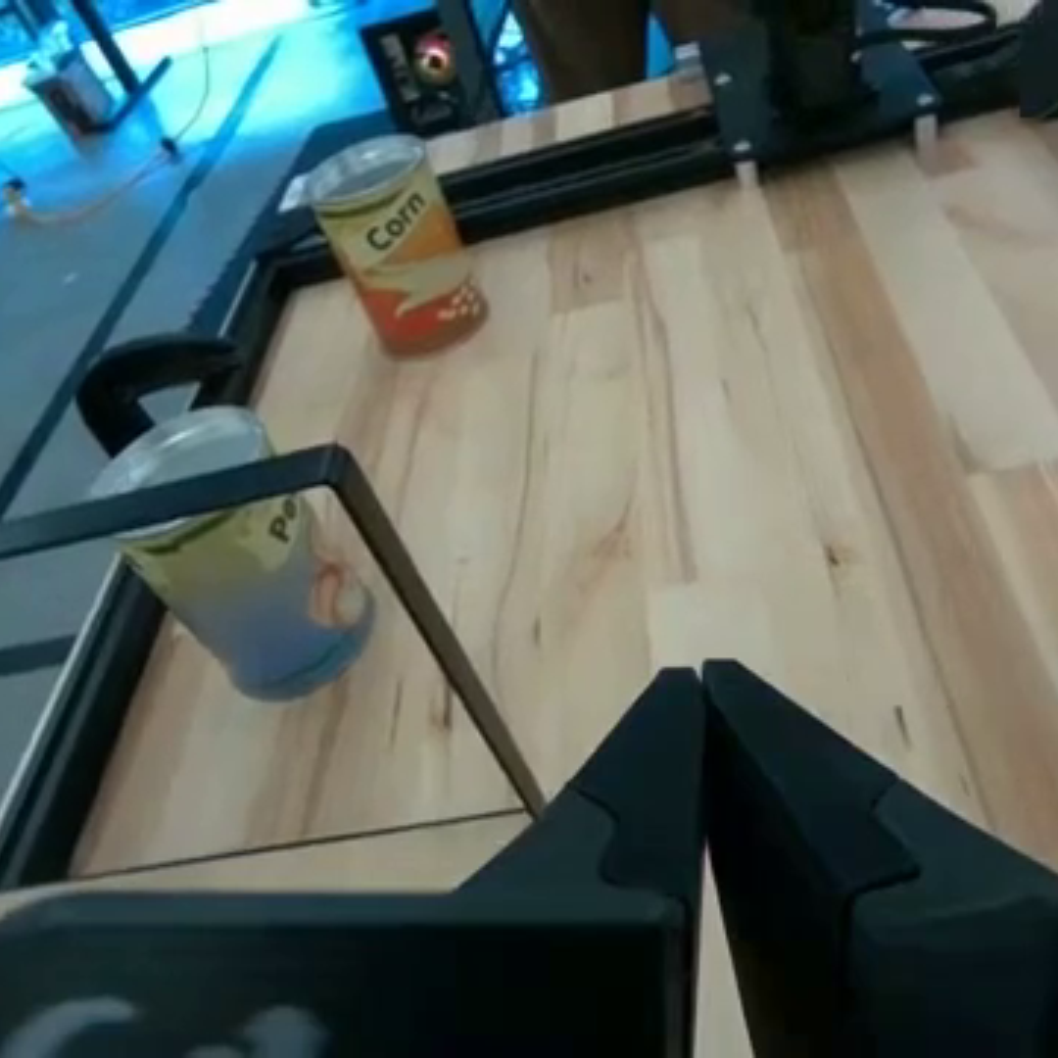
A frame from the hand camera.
| the orange corn can at (377,201) measured length | 12 cm |
| the orange corn can at (377,201) measured width | 6 cm |
| depth reading for the orange corn can at (377,201) | 48 cm |
